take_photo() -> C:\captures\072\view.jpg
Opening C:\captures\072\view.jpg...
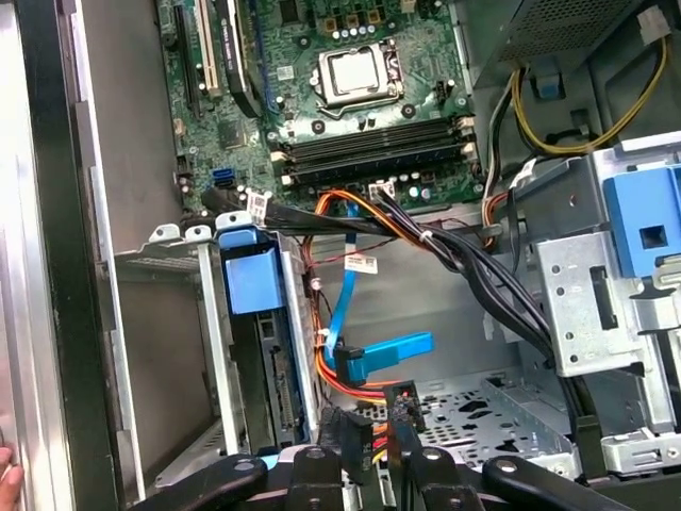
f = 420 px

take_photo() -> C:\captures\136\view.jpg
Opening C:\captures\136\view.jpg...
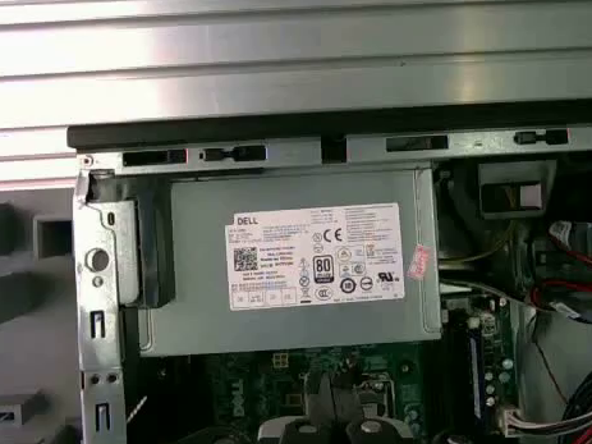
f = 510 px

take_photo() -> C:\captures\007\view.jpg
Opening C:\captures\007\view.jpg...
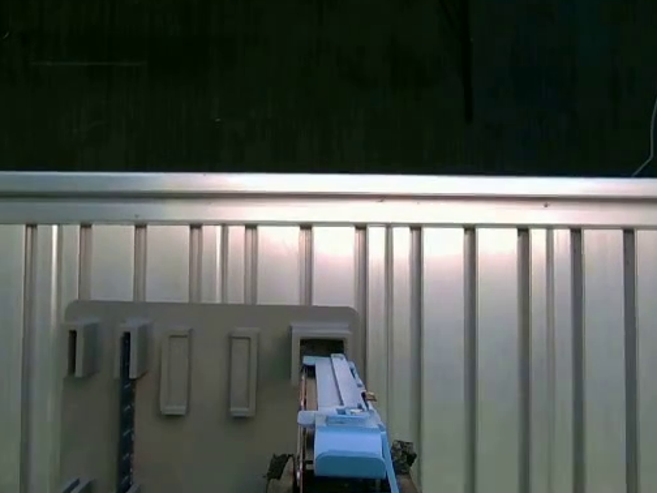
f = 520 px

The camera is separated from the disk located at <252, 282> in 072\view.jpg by 198 mm.
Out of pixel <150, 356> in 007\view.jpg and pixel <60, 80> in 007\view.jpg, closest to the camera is pixel <150, 356> in 007\view.jpg.
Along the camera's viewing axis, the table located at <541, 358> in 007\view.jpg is 380 mm out.
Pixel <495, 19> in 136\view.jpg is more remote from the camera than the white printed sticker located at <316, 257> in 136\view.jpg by 156 mm.
